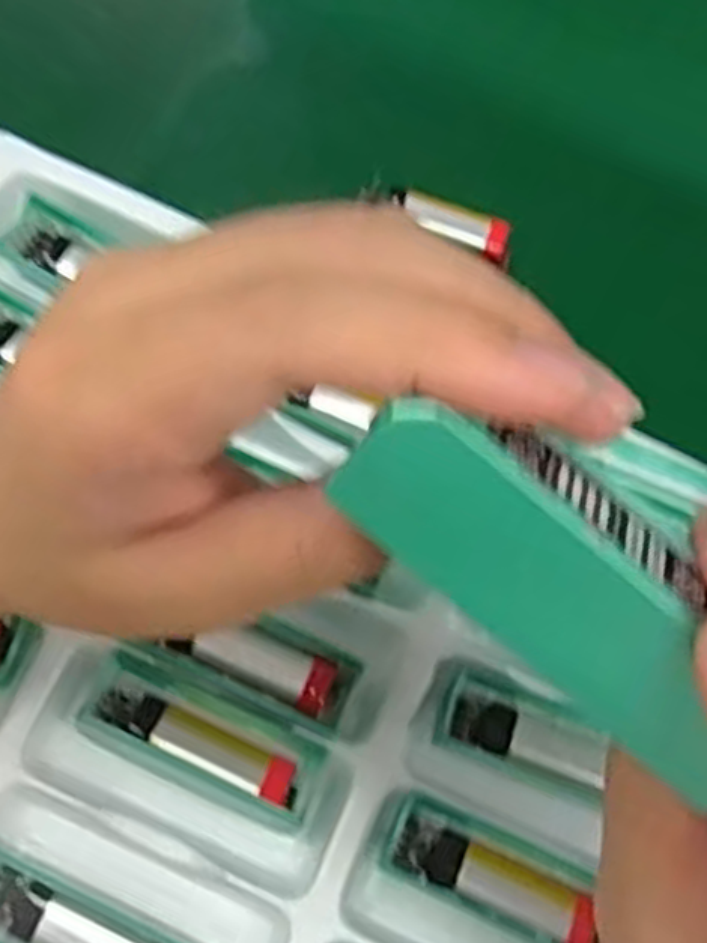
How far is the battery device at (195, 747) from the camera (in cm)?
33.9
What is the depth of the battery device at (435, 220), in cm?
45.2
